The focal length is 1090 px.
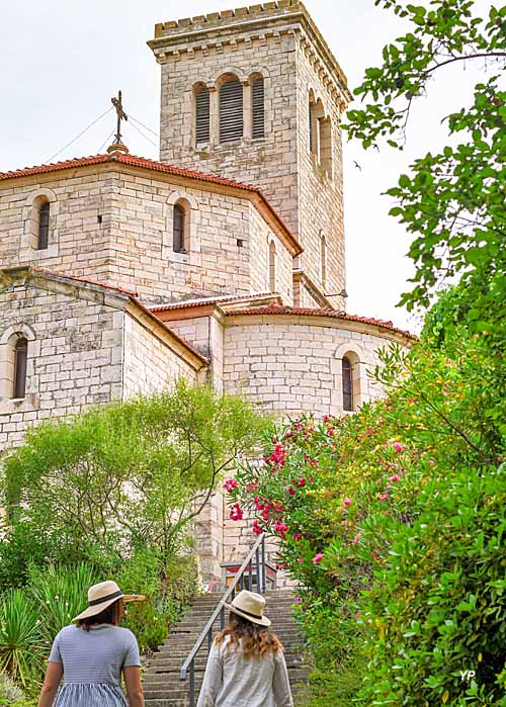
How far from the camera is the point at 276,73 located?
32.7 m

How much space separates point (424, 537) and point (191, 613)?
10298 mm

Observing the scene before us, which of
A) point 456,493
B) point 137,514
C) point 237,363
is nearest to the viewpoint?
point 456,493

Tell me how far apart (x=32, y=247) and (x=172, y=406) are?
30.9 feet

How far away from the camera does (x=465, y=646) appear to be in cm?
512

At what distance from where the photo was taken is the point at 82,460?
16078 millimetres

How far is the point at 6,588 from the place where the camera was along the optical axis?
15453 millimetres

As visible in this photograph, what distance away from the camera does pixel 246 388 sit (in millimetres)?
22578

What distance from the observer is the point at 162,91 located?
34.0m

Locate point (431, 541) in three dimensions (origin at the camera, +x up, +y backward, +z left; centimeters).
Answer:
(-97, -561, -92)

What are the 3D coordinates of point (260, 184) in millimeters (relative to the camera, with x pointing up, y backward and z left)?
(4964, -31891, -223)

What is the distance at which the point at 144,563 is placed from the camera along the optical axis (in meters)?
15.0

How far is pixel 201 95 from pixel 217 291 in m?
11.1

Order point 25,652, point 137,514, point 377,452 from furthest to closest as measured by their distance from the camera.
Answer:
point 137,514 → point 25,652 → point 377,452

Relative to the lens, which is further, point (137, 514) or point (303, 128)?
point (303, 128)

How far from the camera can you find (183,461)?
16922 mm

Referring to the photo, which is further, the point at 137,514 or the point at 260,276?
the point at 260,276

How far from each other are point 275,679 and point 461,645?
1.37m

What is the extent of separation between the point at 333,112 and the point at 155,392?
20.1 m

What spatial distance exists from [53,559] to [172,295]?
10077 millimetres

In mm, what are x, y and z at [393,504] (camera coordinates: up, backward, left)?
(-1174, -8453, -1091)

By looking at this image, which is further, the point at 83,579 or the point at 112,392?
the point at 112,392

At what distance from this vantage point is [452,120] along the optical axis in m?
5.61
